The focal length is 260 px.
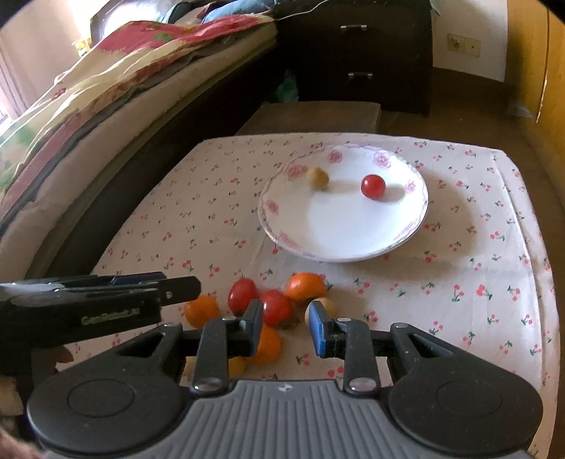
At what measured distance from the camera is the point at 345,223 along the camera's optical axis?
0.928 ft

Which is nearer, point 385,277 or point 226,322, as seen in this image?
point 226,322

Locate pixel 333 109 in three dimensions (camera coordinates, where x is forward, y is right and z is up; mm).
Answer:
(486, 99, 280)

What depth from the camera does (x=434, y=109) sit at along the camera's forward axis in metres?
0.884

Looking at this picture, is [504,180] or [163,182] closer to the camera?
[504,180]

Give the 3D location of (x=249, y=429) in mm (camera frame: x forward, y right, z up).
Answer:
(43, -7, -37)

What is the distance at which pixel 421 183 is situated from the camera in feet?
0.837

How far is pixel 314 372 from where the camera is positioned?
0.201m

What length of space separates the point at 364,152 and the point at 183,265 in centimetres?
27.1

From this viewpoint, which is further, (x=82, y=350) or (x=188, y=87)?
(x=188, y=87)

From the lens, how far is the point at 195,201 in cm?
37.7

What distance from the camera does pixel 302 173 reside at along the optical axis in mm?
333

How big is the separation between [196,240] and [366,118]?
375 millimetres

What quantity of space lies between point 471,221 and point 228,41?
2.448 feet

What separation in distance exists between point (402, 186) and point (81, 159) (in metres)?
0.468

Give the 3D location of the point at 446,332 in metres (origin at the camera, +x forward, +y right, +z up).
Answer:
(0.189, 0.140, -0.077)

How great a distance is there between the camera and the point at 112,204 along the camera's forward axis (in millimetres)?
379

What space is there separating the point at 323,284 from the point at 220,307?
10.9cm

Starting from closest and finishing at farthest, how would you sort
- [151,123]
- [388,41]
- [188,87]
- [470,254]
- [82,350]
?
[470,254] < [82,350] < [151,123] < [188,87] < [388,41]

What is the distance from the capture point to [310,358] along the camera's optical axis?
0.210 meters

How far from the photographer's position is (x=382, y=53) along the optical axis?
0.717 meters

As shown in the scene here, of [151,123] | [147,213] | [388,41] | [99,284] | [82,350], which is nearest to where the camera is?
[99,284]

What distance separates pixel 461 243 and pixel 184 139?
21.30 inches
